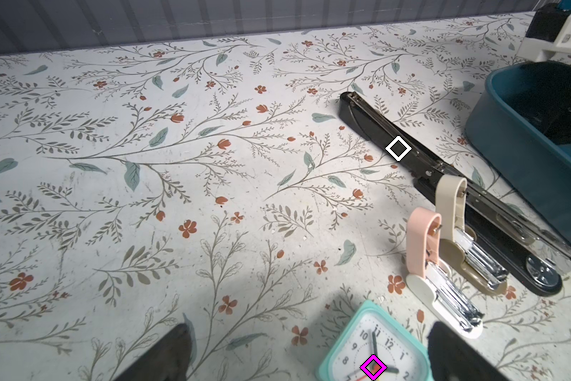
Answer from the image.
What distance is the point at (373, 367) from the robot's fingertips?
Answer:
About 3.7 inches straight-line.
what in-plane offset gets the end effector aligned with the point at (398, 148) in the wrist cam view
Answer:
Approximately 4.1 inches to the right and 0.5 inches up.
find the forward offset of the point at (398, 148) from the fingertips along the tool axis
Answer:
8.0 inches in the pointing direction.
